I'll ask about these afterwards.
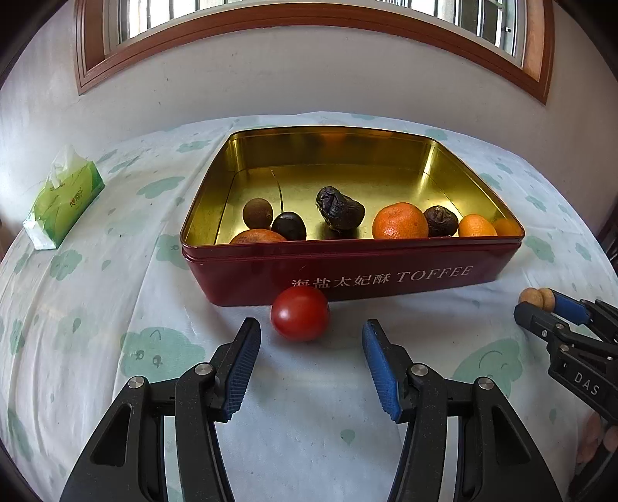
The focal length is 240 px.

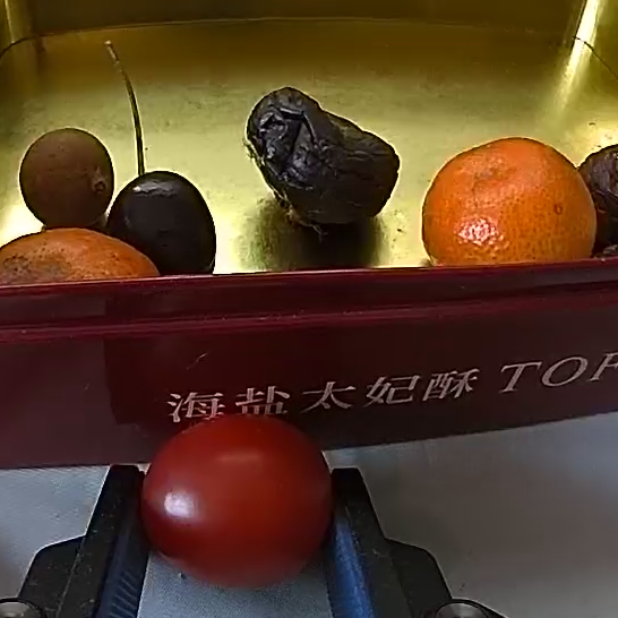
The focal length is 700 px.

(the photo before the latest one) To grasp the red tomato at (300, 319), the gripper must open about 3 cm.
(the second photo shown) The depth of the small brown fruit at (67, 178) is 16 cm.
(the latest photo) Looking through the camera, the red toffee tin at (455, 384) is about 12 cm away.
